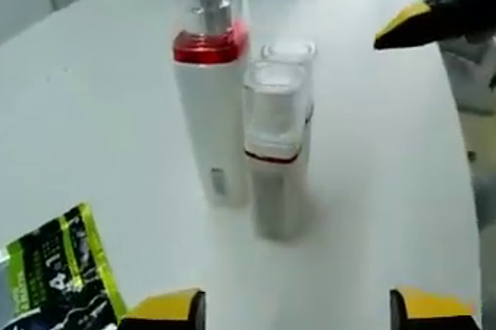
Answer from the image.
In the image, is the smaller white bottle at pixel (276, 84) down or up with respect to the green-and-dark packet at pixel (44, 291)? up
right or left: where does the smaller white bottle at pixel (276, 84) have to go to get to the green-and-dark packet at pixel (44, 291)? left
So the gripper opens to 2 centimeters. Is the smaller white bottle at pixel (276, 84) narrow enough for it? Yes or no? no
